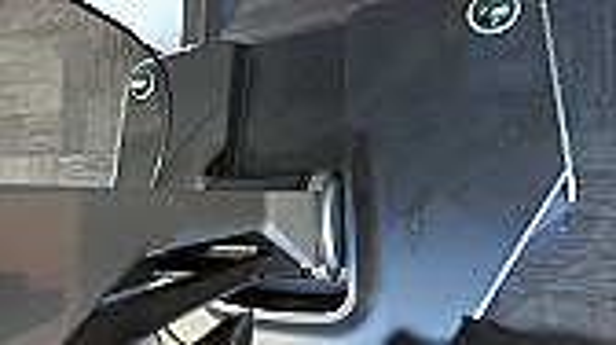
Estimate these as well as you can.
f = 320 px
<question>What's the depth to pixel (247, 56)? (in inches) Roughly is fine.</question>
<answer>Approximately 22 in</answer>
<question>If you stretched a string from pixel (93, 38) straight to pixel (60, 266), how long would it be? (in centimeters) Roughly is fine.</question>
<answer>Approximately 113 cm</answer>
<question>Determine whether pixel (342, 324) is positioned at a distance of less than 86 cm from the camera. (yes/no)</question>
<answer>Yes</answer>
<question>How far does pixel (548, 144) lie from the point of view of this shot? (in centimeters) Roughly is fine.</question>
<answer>Approximately 35 cm</answer>
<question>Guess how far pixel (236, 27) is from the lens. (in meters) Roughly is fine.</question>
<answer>Approximately 0.84 m</answer>
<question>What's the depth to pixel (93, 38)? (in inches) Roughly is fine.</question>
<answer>Approximately 39 in</answer>
